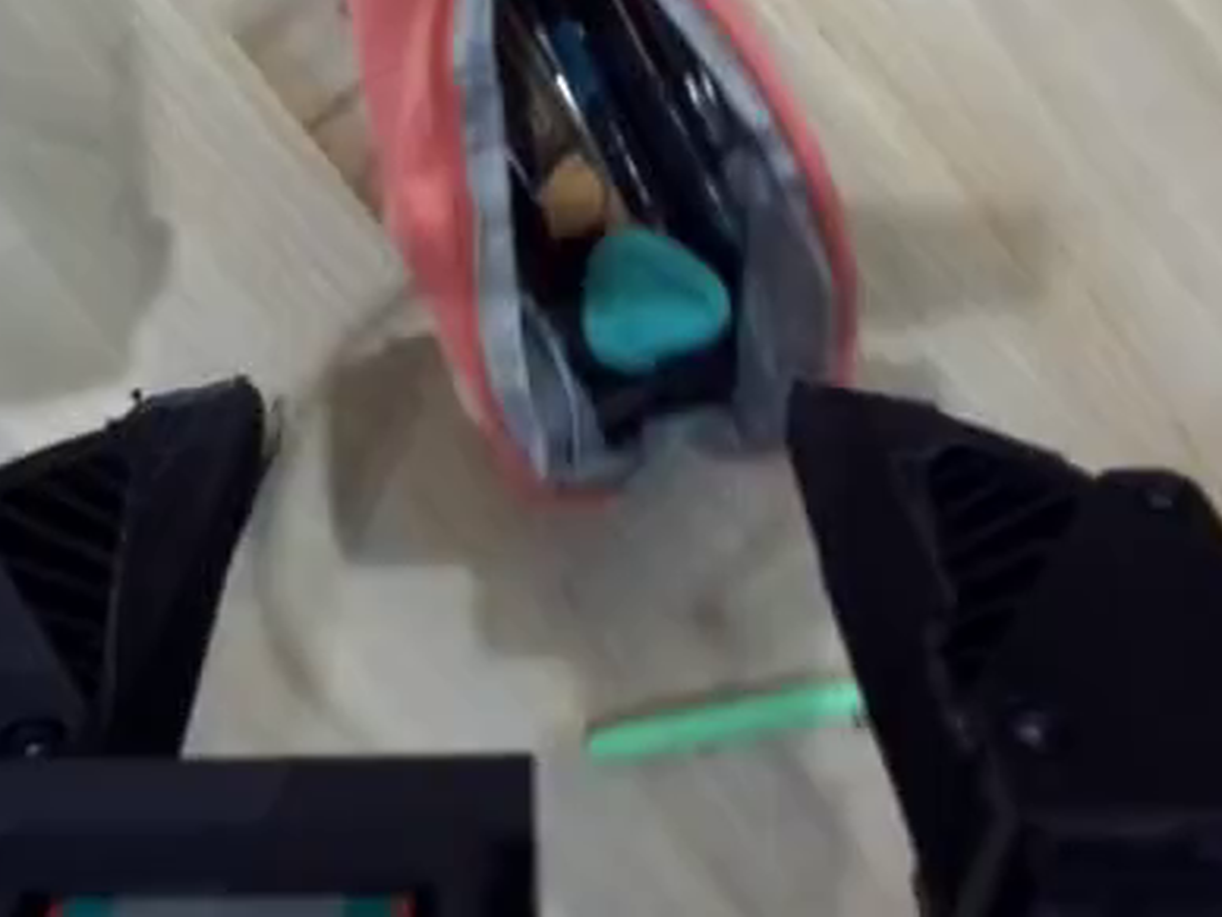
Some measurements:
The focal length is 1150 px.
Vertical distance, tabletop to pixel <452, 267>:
0.082m
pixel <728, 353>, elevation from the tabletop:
0.031m
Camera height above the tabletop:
0.357m
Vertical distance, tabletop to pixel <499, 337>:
0.091m
